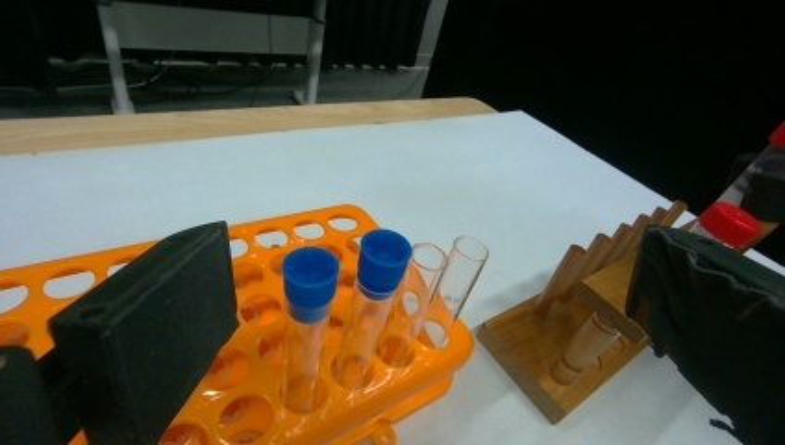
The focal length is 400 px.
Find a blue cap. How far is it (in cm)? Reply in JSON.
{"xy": [311, 266], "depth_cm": 12.0}
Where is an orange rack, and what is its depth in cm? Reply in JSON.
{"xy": [232, 412], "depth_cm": 14.9}
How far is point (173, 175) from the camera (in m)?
0.320
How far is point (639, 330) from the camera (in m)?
0.176
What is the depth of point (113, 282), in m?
0.061
